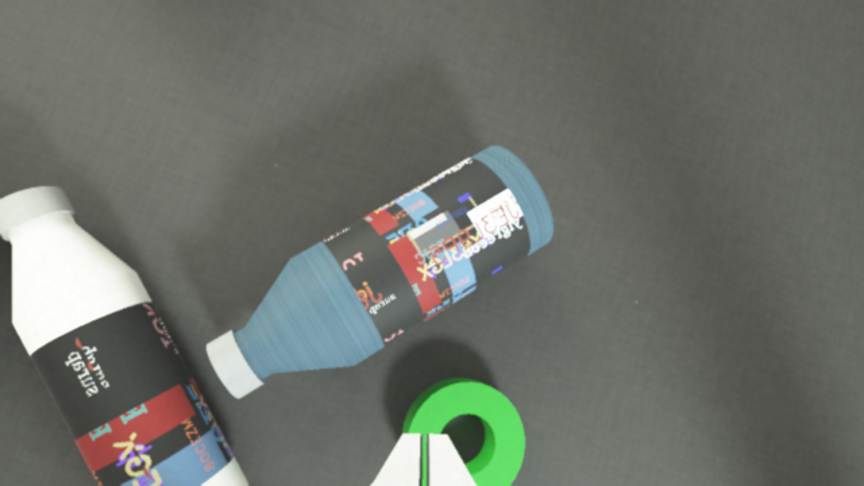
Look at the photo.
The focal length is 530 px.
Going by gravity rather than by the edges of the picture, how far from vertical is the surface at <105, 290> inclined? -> 48 deg.
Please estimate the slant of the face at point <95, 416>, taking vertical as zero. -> 75 deg.
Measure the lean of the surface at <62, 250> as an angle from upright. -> 55 deg.
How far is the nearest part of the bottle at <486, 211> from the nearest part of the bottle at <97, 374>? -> 0.6 inches.
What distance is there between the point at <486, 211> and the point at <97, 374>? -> 7.2 inches.
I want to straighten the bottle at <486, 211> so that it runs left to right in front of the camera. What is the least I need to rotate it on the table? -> 31 deg.
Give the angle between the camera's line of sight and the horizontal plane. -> 77 deg.
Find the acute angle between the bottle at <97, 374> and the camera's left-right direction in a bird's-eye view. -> 61 deg.
